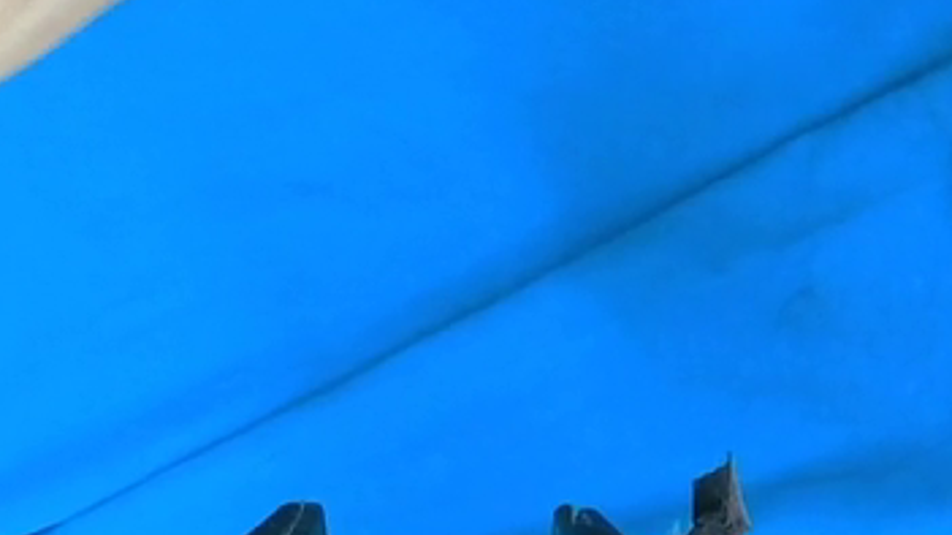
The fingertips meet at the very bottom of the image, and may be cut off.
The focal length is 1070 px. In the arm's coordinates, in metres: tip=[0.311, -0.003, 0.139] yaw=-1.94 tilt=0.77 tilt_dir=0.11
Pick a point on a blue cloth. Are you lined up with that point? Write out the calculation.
Blue cloth: at (627, 126)
Where the gripper would land if lowered vertically: (651, 373)
Offset right in the picture: about -0.008 m
Offset up in the picture: about 0.058 m
Picture right, in the arm's axes = (cos(yaw), sin(yaw)) = (cos(-1.94), sin(-1.94)) = (-0.361, -0.933)
Picture up, in the arm's axes = (-sin(yaw), cos(yaw)) = (0.933, -0.361)
Move = offset right * picture right + offset up * picture up = -0.008 * (-0.361, -0.933) + 0.058 * (0.933, -0.361) = (0.057, -0.013) m
New position = tip + move = (0.311, -0.003) + (0.057, -0.013) = (0.368, -0.016) m
Distance to move = sqrt(0.057^2 + (-0.013)^2) = 0.058 m
Lined up (within 0.02 m)? 0.058 >= 0.02, so no
